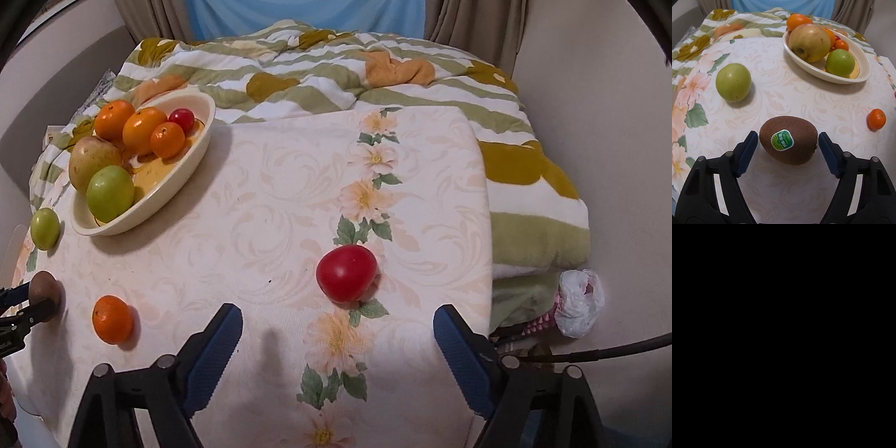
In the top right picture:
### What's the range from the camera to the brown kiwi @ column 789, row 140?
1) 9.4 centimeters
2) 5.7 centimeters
1

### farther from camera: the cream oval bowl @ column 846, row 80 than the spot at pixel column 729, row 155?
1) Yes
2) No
1

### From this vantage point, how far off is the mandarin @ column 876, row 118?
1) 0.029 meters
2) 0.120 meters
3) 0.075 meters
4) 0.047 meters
2

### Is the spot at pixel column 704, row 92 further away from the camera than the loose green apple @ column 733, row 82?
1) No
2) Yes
2

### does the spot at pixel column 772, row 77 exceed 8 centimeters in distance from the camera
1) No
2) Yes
2

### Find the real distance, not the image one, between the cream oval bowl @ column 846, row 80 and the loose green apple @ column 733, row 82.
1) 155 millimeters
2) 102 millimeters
1

